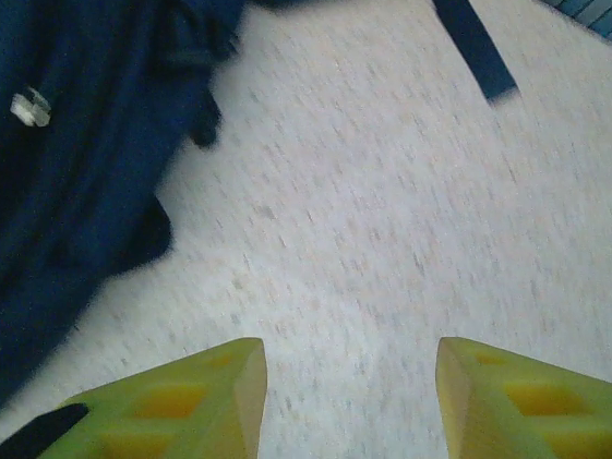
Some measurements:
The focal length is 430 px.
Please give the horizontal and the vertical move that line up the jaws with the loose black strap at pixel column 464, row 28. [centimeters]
9.1 cm to the right, 4.6 cm up.
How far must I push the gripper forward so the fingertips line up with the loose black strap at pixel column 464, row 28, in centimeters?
Approx. 29.2 cm.
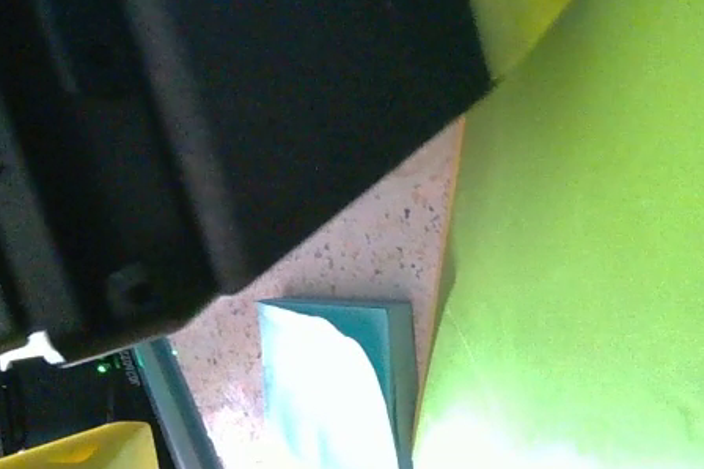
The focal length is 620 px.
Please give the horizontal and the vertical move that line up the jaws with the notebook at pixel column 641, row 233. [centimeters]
7.0 cm to the right, 0.8 cm up.
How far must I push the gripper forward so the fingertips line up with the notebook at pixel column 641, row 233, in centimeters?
Approx. 5.8 cm.
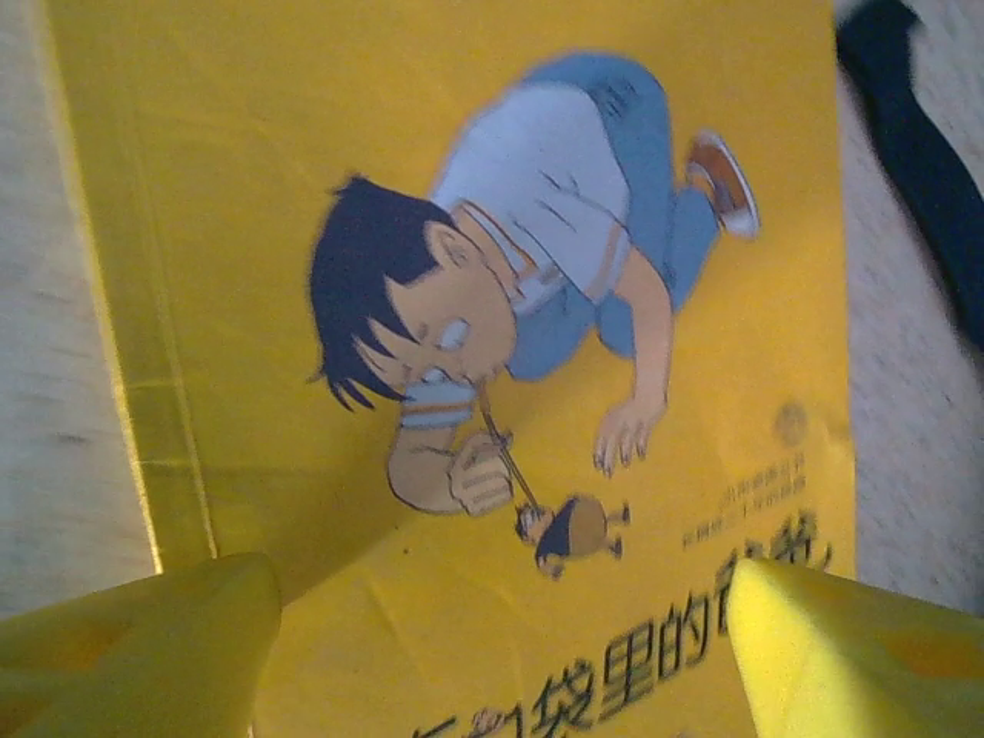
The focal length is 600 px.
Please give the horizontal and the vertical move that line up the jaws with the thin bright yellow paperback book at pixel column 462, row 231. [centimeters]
0.7 cm to the left, 4.7 cm up.
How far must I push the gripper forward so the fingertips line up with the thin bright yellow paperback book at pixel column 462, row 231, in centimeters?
Approx. 3.5 cm.
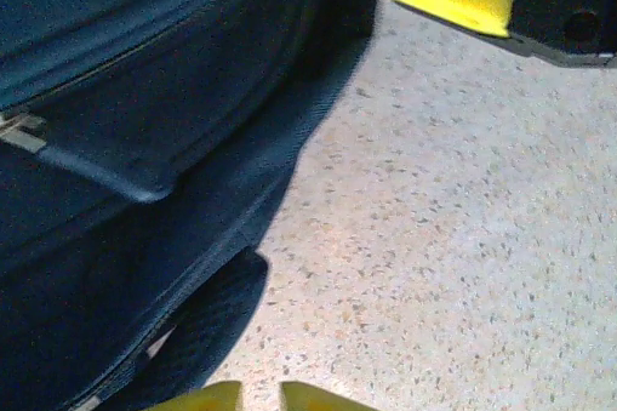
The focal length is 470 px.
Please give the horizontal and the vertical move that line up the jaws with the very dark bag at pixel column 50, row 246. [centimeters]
5.4 cm to the left, 1.5 cm up.
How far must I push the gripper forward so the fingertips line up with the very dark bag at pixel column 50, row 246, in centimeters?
Approx. 3.6 cm.
